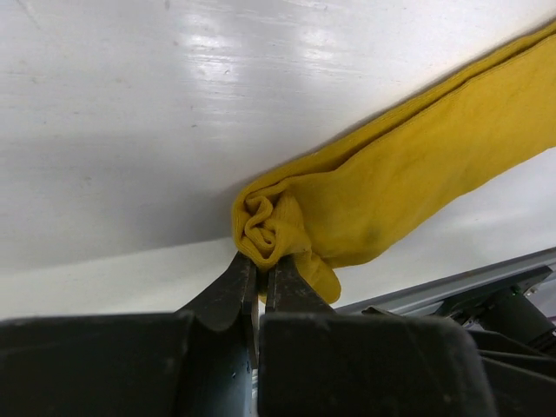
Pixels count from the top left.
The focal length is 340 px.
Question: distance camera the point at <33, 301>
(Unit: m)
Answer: 0.132m

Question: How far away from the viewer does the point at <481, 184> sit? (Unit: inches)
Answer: 7.7in

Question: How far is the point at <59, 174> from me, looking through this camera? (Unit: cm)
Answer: 10.2cm

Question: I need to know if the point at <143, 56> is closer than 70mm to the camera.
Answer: No

